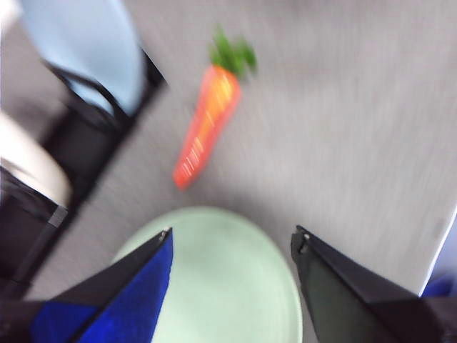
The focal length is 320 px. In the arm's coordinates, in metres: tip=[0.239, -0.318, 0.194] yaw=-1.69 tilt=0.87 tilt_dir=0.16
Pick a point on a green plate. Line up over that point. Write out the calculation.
Green plate: at (232, 293)
Going straight down, the gripper lands at: (300, 292)
Gap right in the image ≈ -0.065 m
Gap up in the image ≈ 0.001 m
Image right, in the arm's axes = (cos(yaw), sin(yaw)) = (cos(-1.69), sin(-1.69)) = (-0.119, -0.993)
Image up, in the arm's axes = (-sin(yaw), cos(yaw)) = (0.993, -0.119)
Move = gap right * image right + gap up * image up = -0.065 * (-0.119, -0.993) + 0.001 * (0.993, -0.119) = (0.009, 0.064) m
Goal = tip + move = (0.239, -0.318) + (0.009, 0.064) = (0.248, -0.254) m
Distance to move = sqrt(0.009^2 + 0.064^2) = 0.065 m
Lined up already (within 0.02 m)? 0.065 >= 0.02, so no
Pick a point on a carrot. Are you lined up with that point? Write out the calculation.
Carrot: at (219, 91)
Going straight down, the gripper lands at: (300, 292)
Gap right in the image ≈ -0.068 m
Gap up in the image ≈ 0.221 m
Image right, in the arm's axes = (cos(yaw), sin(yaw)) = (cos(-1.69), sin(-1.69)) = (-0.119, -0.993)
Image up, in the arm's axes = (-sin(yaw), cos(yaw)) = (0.993, -0.119)
Move = gap right * image right + gap up * image up = -0.068 * (-0.119, -0.993) + 0.221 * (0.993, -0.119) = (0.228, 0.041) m
Goal = tip + move = (0.239, -0.318) + (0.228, 0.041) = (0.467, -0.277) m
Distance to move = sqrt(0.228^2 + 0.041^2) = 0.232 m
Lined up (within 0.02 m)? 0.232 >= 0.02, so no
